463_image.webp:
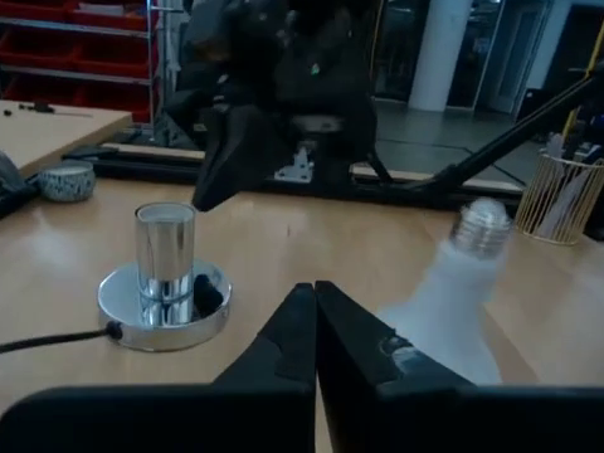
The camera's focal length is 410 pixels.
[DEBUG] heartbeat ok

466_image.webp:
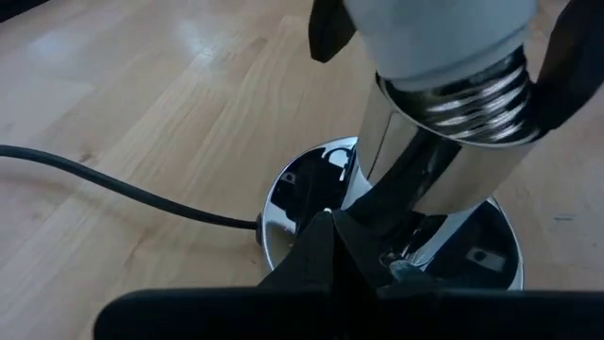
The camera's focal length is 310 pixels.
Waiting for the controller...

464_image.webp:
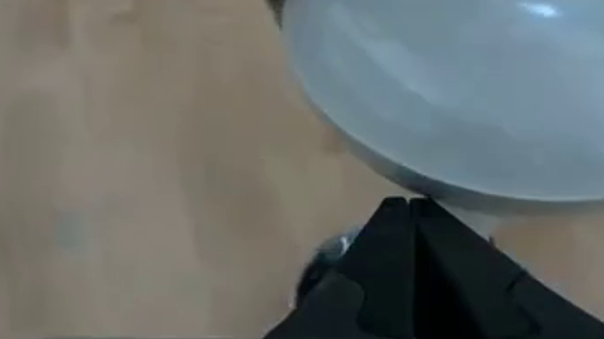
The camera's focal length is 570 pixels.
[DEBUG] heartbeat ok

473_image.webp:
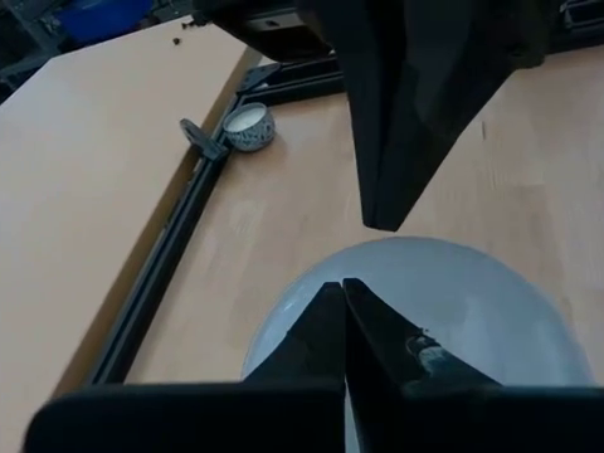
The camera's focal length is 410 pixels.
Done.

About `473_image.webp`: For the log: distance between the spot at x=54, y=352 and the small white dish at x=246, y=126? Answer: About 307 millimetres
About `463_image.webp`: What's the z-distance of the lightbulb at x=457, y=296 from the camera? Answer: About 220 millimetres
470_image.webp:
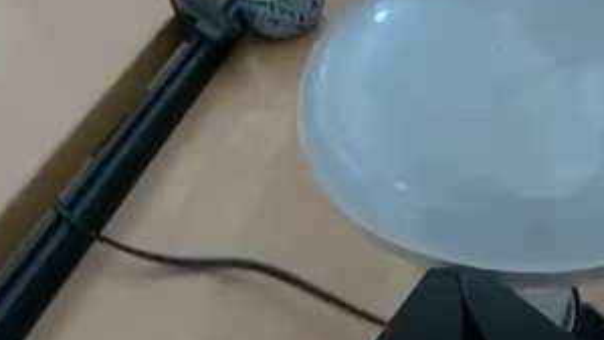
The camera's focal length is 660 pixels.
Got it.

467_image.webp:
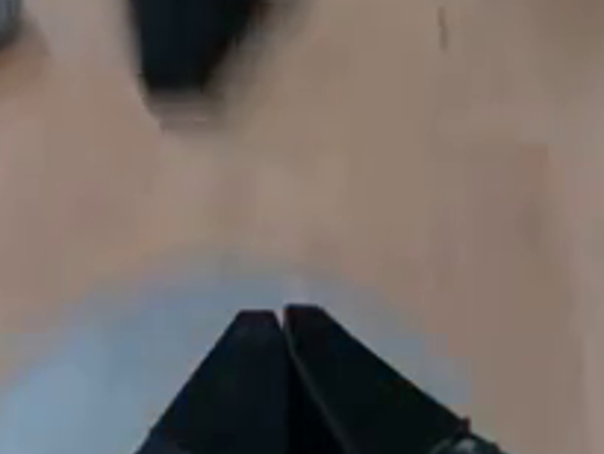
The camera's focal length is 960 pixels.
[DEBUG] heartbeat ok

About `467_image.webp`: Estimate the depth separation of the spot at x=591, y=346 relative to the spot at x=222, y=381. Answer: About 270 millimetres
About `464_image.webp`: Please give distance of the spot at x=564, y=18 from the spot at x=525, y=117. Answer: About 24 millimetres
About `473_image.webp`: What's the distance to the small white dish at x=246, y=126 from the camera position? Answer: About 478 millimetres
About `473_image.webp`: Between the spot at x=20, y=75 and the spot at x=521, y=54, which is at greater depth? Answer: The spot at x=20, y=75
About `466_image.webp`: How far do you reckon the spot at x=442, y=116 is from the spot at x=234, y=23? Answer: About 235 millimetres
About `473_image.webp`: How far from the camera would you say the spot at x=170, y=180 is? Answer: About 515 millimetres
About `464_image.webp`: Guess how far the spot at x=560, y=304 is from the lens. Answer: About 66 millimetres
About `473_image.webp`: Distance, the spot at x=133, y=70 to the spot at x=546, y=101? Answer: About 746 millimetres
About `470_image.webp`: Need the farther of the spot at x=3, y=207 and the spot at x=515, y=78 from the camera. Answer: The spot at x=3, y=207
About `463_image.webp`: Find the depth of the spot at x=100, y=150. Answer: About 562 millimetres
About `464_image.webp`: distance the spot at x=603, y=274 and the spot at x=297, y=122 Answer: About 171 millimetres
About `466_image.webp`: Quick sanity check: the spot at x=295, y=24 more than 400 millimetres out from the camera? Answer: No
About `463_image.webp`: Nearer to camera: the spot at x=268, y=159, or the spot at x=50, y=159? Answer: The spot at x=268, y=159
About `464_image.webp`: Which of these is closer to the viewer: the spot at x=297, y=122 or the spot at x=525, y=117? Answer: The spot at x=525, y=117
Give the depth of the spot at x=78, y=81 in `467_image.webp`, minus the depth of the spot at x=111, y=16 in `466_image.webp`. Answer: 243 millimetres
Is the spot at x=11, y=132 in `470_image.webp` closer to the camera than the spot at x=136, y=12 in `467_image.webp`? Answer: No
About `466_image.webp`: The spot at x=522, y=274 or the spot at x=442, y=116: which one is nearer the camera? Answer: The spot at x=442, y=116
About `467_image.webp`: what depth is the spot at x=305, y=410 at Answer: About 85 millimetres
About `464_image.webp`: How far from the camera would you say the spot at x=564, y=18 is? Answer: About 112 millimetres
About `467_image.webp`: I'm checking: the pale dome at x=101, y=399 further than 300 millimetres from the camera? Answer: Yes
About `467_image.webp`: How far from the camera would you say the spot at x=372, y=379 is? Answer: About 88 millimetres
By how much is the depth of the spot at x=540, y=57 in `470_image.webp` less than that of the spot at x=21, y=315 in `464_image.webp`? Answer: 141 millimetres
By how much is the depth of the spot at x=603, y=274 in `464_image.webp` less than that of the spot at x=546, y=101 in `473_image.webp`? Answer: 133 millimetres
